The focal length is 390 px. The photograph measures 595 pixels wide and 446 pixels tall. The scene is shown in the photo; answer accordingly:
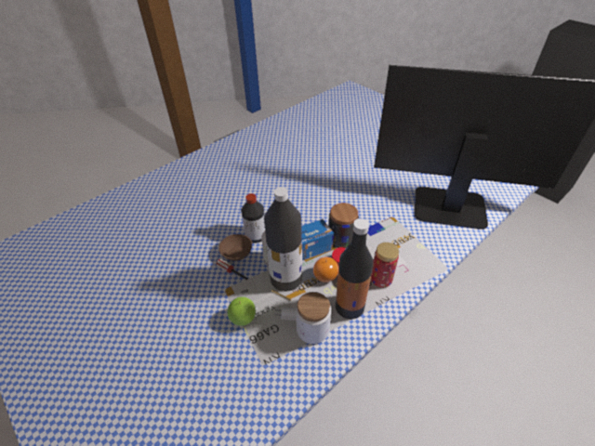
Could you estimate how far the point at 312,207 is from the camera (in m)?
1.278

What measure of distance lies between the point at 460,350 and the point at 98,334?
147.6cm

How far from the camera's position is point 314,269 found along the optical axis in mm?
1040

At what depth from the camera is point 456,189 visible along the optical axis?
3.852 ft

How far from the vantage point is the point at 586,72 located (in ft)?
6.492

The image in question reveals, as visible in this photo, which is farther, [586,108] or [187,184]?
[187,184]

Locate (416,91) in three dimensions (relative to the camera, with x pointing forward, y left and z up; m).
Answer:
(1.022, -0.312, 0.344)

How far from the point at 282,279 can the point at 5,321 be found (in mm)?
712

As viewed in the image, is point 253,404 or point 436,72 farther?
point 436,72

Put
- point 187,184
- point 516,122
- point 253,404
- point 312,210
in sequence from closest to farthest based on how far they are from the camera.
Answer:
point 253,404 < point 516,122 < point 312,210 < point 187,184

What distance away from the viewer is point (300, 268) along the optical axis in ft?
3.333

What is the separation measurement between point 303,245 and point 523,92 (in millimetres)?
674

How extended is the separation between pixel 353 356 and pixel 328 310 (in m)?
0.136

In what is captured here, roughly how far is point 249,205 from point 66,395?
24.08 inches

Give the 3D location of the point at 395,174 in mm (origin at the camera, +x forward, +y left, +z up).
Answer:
(1396, -350, 174)

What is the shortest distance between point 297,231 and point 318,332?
0.769ft

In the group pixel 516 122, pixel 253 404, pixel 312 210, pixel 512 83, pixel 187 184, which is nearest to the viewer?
pixel 253 404

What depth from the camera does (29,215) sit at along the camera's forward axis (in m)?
2.424

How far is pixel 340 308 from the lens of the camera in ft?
3.179

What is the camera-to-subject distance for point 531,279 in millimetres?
2015

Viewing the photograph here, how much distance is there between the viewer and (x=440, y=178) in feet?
4.506

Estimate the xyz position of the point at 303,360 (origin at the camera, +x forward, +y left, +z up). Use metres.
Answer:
(0.906, -0.014, -0.320)

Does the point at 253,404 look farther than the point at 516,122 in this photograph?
No
